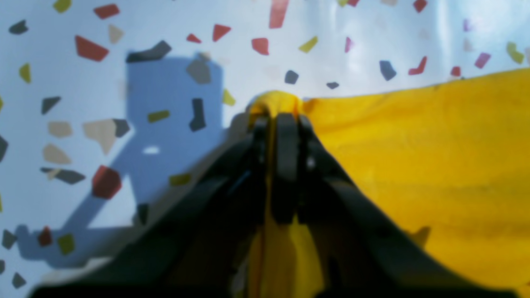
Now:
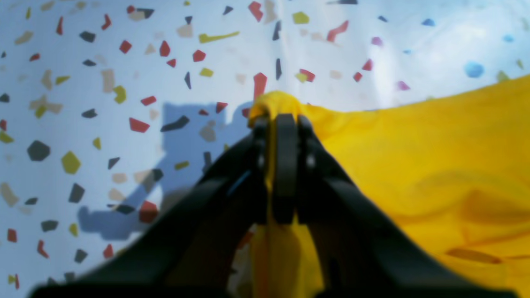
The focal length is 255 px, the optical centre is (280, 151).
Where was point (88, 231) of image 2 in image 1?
[15, 206]
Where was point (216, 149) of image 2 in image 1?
[211, 96]
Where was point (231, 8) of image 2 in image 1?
out of view
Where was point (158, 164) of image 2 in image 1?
[122, 112]
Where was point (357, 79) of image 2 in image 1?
[418, 8]
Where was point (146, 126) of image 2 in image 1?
[103, 52]
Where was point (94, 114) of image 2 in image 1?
[23, 28]
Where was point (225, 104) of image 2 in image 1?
[227, 29]
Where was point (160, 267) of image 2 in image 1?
on the gripper
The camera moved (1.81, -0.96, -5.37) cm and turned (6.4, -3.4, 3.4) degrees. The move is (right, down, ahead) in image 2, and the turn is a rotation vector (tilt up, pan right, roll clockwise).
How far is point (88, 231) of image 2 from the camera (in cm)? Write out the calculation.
Match in image 1: (15, 206)
Lens distortion: too large to triangulate
Depth by eye ≈ 16.6 cm
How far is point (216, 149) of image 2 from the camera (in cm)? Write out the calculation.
Match in image 1: (211, 96)
Lens distortion: small
Without the rotation = (211, 96) rotated by (-6.4, 3.4, -3.4) degrees = (226, 129)
Parallax in y = 129 − 149 = -20 px
Pixels from centre = 129 − 151 = -22 px
Depth = (focal length × move down − pixels from centre × move ahead) ÷ parallax = (255 × (-0.96) − (-22) × (-5.37)) ÷ (-20) = (-244.8 − 118.14) ÷ (-20) = -362.94 ÷ (-20) = 18.1 cm
